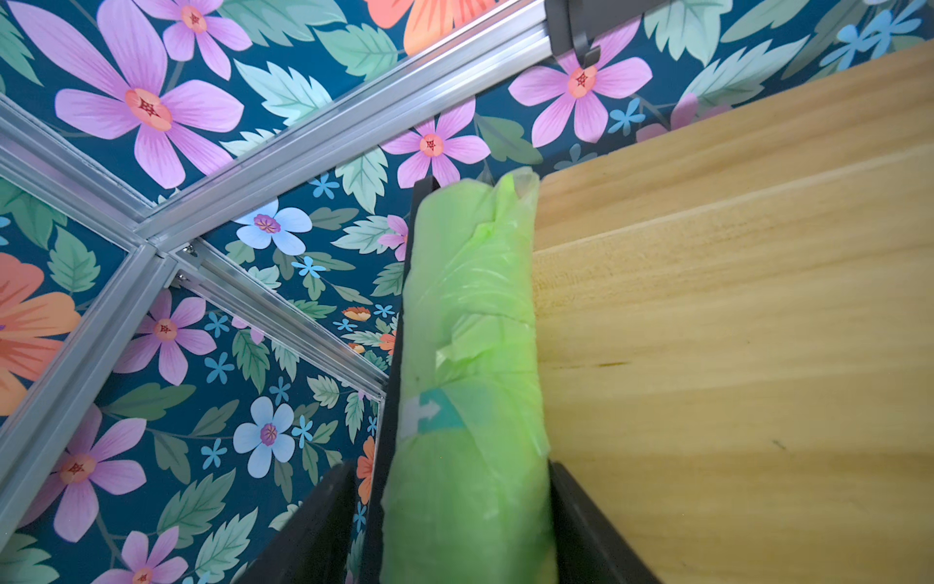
Prompt: Based on this camera view, which vertical direction (up or down) moves the gripper toward the teal sticker located at (430, 412)? Answer in JSON.
Response: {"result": "up"}

Prompt: Which lateral direction decreases the gripper's distance from the wallpaper located at (243, 364)? Answer in JSON.
Response: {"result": "left"}

Prompt: Find the wallpaper located at (243, 364) in the image. Is the trash-bag roll located at (470, 354) to the right or left of it? Answer in JSON.
Response: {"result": "right"}

Prompt: Someone wants to drag the teal sticker located at (430, 412) to the wallpaper located at (243, 364). Do they drag it right or left in the picture? Answer in JSON.
Response: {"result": "left"}

Prompt: Is 0.17 meters of forward travel enough to carry the fingertips beyond the point where they line up with the wallpaper located at (243, 364)? Answer in JSON.
Response: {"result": false}

Prompt: to bring the wallpaper located at (243, 364) to the trash-bag roll located at (470, 354), closer to camera or farther from camera? Answer in JSON.
Response: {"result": "closer"}

